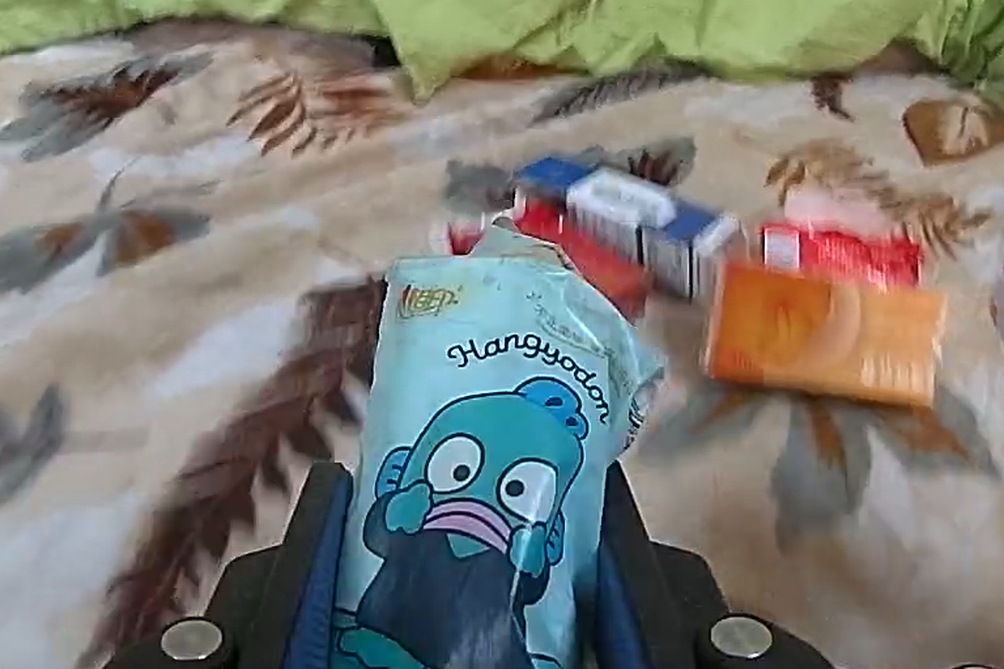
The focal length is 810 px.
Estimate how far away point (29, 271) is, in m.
0.345
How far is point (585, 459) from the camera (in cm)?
9.8
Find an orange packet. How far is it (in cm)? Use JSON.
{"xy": [779, 329], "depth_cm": 29.3}
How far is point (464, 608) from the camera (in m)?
0.085
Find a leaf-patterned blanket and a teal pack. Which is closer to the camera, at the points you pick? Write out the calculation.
Leaf-patterned blanket: pixel (38, 353), depth ≈ 29.5 cm
Teal pack: pixel (510, 388), depth ≈ 10.0 cm
Compare the depths: 10.0 < 29.5
Closer to the camera: teal pack
